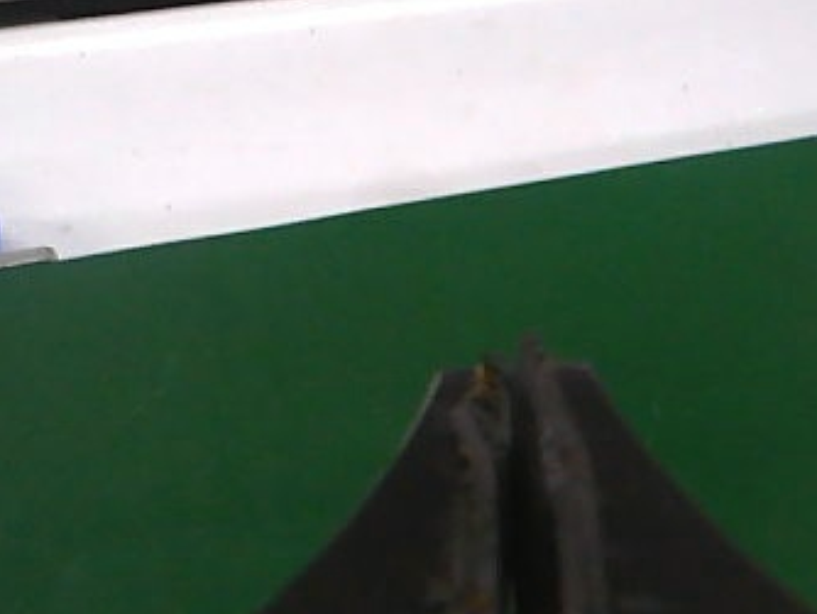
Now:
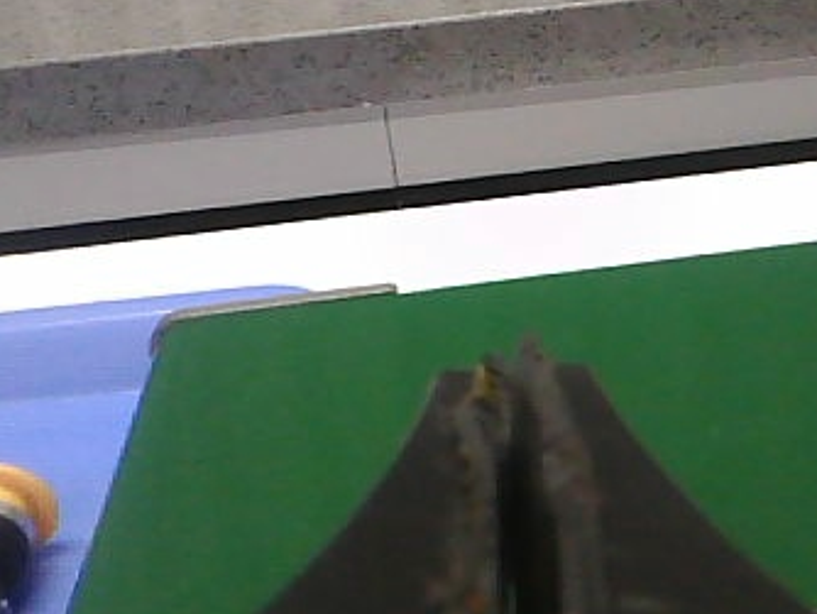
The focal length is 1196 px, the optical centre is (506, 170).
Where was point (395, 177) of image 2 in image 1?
out of view
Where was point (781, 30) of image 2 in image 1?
out of view
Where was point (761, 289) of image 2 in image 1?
[456, 253]
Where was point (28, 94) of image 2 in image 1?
out of view
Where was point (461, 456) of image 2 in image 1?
on the gripper
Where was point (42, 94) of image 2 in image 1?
out of view
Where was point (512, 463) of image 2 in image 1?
on the gripper
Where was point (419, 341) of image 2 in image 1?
[86, 332]
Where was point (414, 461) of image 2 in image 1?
on the gripper
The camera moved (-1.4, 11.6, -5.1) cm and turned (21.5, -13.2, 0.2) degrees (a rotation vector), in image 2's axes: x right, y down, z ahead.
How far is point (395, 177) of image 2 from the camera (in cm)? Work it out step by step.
Same point in image 1: out of view, so can't triangulate
Depth ≈ 57.7 cm
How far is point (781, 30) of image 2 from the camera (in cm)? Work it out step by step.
Same point in image 1: out of view, so can't triangulate
Depth ≈ 55.1 cm
